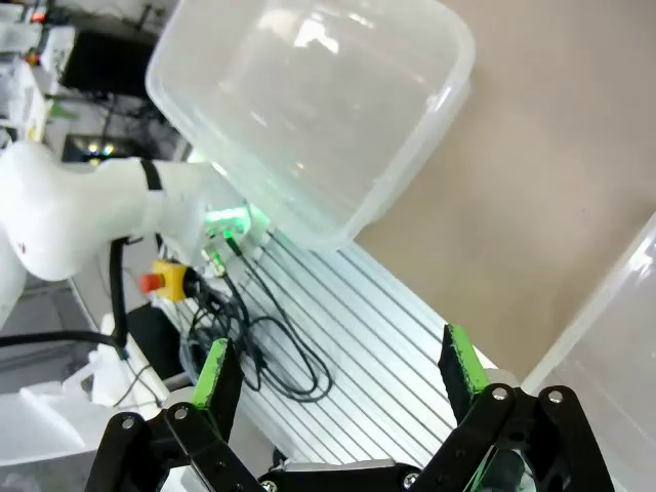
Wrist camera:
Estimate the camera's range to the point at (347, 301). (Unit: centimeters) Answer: ~55.5 cm
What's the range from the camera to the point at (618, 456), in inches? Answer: ~9.4 in
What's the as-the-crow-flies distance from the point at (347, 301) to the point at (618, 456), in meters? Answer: ~0.422 m
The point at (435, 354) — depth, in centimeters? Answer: ~48.6 cm
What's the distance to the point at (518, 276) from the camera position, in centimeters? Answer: ~29.7 cm
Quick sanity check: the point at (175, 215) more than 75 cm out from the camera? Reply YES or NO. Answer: NO
